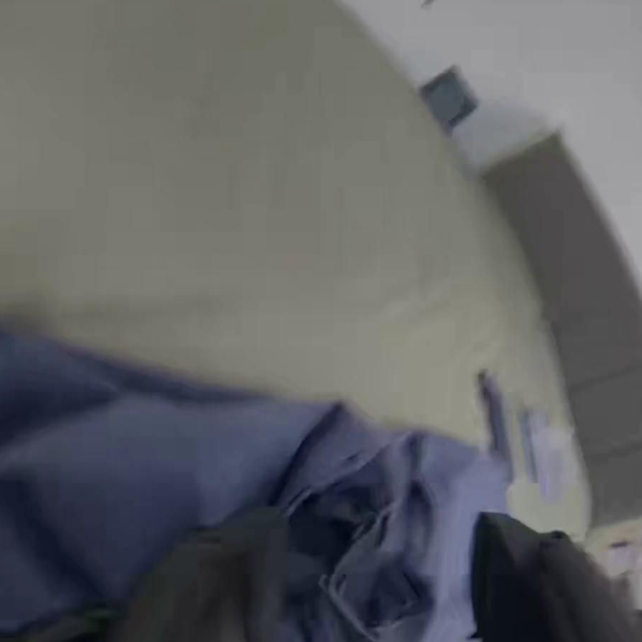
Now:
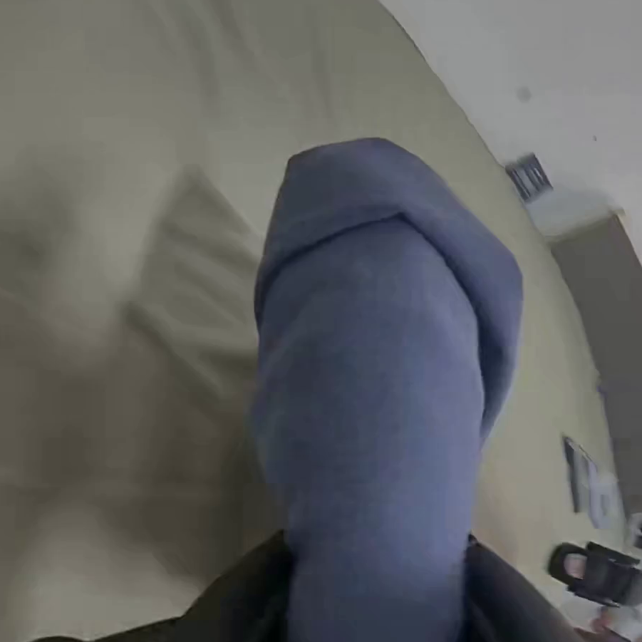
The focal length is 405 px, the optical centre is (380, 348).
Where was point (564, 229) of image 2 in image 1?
[497, 155]
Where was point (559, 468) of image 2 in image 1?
[467, 408]
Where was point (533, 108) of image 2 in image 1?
[443, 14]
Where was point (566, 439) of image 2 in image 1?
[486, 378]
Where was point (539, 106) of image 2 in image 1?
[449, 11]
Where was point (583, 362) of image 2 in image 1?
[520, 292]
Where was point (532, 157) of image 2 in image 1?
[454, 71]
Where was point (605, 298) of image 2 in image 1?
[547, 224]
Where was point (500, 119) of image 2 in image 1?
[406, 29]
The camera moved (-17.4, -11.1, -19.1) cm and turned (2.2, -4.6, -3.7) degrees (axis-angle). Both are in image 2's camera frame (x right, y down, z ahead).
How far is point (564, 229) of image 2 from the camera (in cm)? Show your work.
Same point in image 1: (497, 155)
Lens distortion: too large to triangulate
Estimated depth ≈ 140.5 cm
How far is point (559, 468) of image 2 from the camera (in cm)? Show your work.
Same point in image 1: (467, 408)
Lens distortion: too large to triangulate
Estimated depth ≈ 61.7 cm
